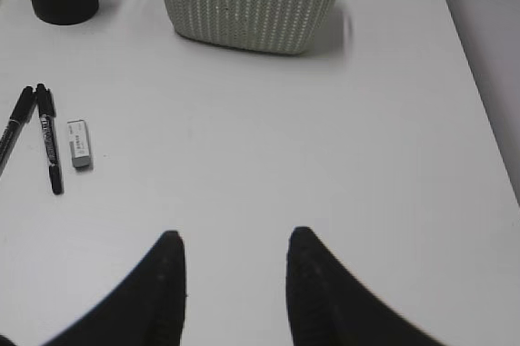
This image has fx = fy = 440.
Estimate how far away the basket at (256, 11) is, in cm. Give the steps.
Physical size ≈ 17.3 cm
Opposite edges: (168, 12), (326, 12)
Apparent size = 326 − 168 = 158 px
Depth = focal length × physical size ÷ apparent size = 440 × 17.3 ÷ 158 = 48.2 cm
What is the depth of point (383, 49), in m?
0.535
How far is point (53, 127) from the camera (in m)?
0.423
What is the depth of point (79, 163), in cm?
38.9
